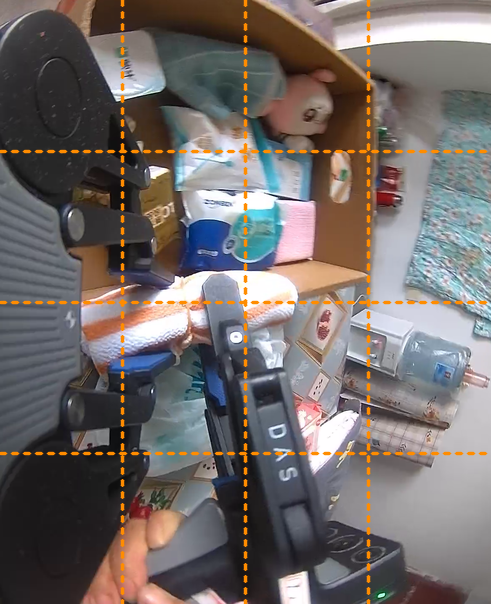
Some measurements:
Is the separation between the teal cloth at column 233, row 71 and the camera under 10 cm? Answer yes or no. No
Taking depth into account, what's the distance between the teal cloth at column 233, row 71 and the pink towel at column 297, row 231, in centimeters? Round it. About 23 cm
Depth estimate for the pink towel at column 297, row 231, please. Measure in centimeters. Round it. About 42 cm
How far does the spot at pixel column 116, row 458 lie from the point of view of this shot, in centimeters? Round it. About 8 cm
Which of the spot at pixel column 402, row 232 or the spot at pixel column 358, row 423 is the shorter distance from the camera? The spot at pixel column 358, row 423
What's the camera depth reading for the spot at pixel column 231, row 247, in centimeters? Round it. About 33 cm
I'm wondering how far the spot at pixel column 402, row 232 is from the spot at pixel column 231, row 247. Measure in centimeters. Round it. About 171 cm
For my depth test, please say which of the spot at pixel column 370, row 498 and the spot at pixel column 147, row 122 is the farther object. The spot at pixel column 370, row 498
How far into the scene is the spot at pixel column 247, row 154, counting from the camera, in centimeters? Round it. About 31 cm
